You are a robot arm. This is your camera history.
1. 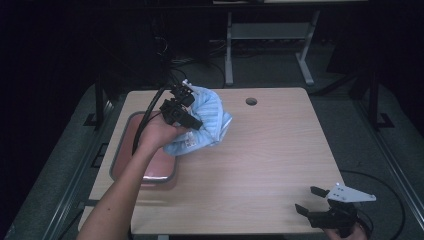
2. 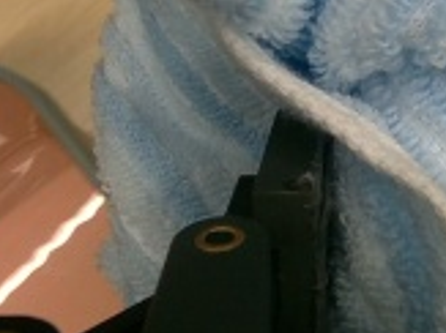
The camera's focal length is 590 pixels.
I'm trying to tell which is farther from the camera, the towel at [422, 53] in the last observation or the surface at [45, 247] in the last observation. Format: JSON {"result": "surface at [45, 247] in the last observation"}
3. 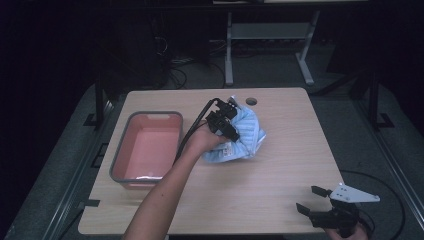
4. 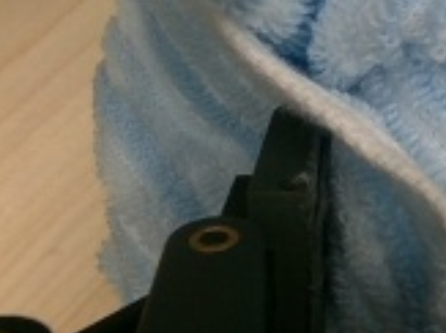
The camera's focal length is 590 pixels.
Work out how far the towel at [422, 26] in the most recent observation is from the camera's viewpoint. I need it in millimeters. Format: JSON {"result_mm": 78}
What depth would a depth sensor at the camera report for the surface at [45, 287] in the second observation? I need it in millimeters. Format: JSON {"result_mm": 307}
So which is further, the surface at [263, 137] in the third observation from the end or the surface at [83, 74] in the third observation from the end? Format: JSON {"result": "surface at [83, 74] in the third observation from the end"}
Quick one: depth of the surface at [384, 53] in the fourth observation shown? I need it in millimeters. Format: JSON {"result_mm": 83}
